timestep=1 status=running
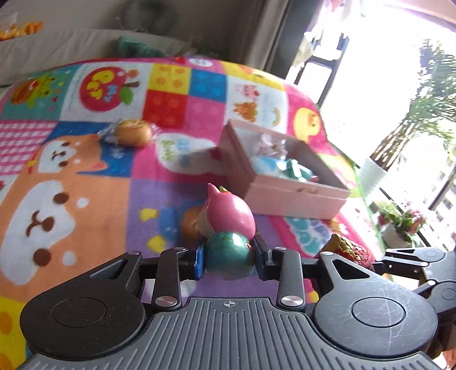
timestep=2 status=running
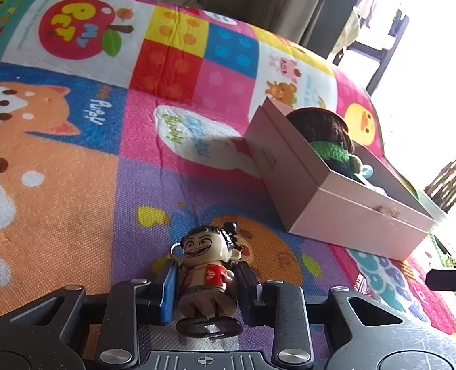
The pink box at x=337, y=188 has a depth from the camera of 24.5 centimeters.
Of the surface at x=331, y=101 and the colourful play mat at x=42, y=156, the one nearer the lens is the colourful play mat at x=42, y=156.
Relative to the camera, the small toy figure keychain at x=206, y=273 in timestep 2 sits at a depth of 12.7 centimeters.
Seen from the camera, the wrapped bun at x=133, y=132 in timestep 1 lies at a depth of 32.9 centimeters.
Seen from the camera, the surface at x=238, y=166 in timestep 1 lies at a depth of 32.0 centimeters.
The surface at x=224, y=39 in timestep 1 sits 103.5 centimeters from the camera.
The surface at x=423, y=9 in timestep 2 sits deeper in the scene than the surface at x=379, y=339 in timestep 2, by 161.1 centimeters.
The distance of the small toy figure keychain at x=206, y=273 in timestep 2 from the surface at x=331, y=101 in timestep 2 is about 55.5 centimeters.
